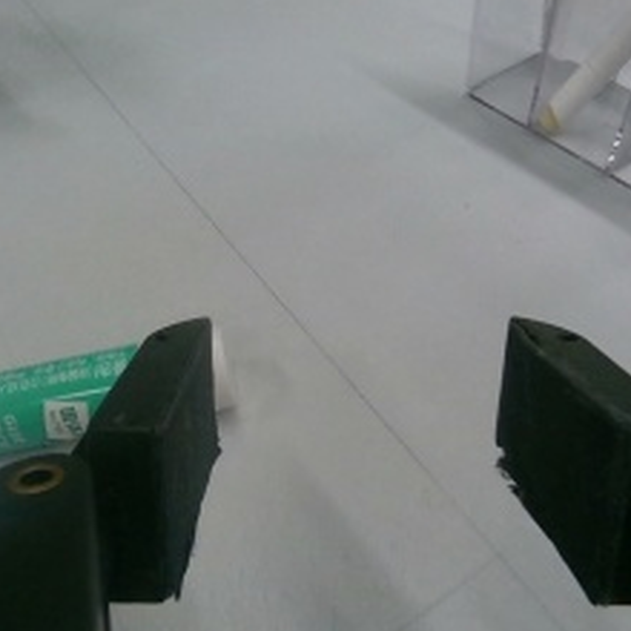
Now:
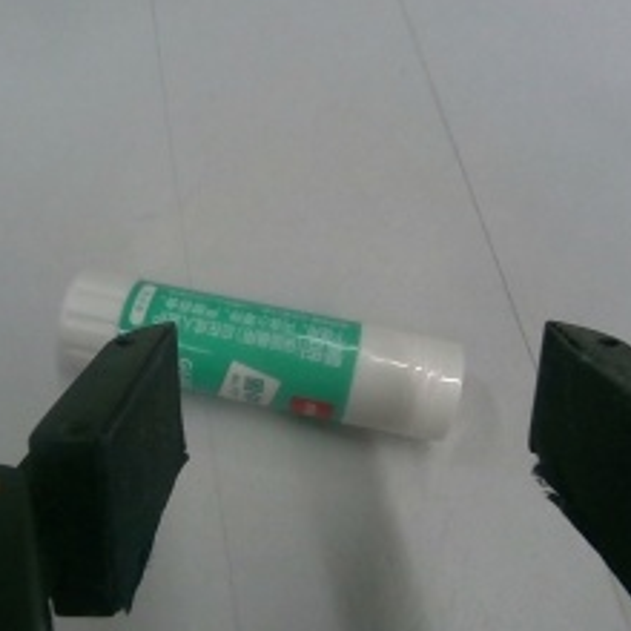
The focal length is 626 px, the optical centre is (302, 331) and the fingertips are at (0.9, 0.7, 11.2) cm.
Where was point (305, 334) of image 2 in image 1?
[94, 361]
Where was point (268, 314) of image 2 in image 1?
[65, 360]
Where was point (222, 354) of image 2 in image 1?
[35, 399]
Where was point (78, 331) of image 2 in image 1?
out of view
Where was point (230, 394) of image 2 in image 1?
[56, 431]
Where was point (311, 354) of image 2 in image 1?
[102, 371]
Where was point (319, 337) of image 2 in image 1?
[106, 359]
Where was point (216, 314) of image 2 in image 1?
[23, 374]
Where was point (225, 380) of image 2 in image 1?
[45, 419]
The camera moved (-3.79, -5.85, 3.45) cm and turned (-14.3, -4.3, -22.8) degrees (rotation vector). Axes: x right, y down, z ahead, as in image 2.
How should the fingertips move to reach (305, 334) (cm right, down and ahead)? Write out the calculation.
In image 1: (94, 361)
Lens distortion: small
Without the rotation = (94, 361) rotated by (14.3, 4.3, 22.8) degrees = (174, 132)
Shift in y = 132 - 334 = -202 px
Pixels from centre = 132 - 331 = -199 px
Depth = (focal length · move down - pixels from centre · move ahead) / shift = (626 · (-5.85) - (-199) · 3.45) / (-202) = (-3662.1 - (-686.55)) / (-202) = -2975.55 / (-202) = 14.7 cm
Right of the camera = (x - centre x) · depth / focal length = (305 - 302) · 14.7 / 626 = 0.1 cm
Down from the camera = (y - centre y) · depth / focal length = (334 - 331) · 14.7 / 626 = 0.1 cm
Offset = (right, down, depth) - fingertips = (0.1, 0.1, 14.7) - (0.9, 0.7, 11.2) = (-0.8, -0.6, 3.5) cm
If I closed now, would that point be between the fingertips? no
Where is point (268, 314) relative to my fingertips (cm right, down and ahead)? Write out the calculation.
In image 1: (65, 360)
Lens distortion: small
Without the rotation = (65, 360) rotated by (14.3, 4.3, 22.8) degrees = (147, 120)
Shift in y = 120 - 314 = -194 px
Pixels from centre = 120 - 331 = -211 px
Depth = (focal length · move down - pixels from centre · move ahead) / shift = (626 · (-5.85) - (-211) · 3.45) / (-194) = (-3662.1 - (-727.95)) / (-194) = -2934.15 / (-194) = 15.1 cm
Right of the camera = (x - centre x) · depth / focal length = (268 - 302) · 15.1 / 626 = -0.8 cm
Down from the camera = (y - centre y) · depth / focal length = (314 - 331) · 15.1 / 626 = -0.4 cm
Offset = (right, down, depth) - fingertips = (-0.8, -0.4, 15.1) - (0.9, 0.7, 11.2) = (-1.7, -1.1, 3.9) cm
If I closed now, would that point be between the fingertips? no
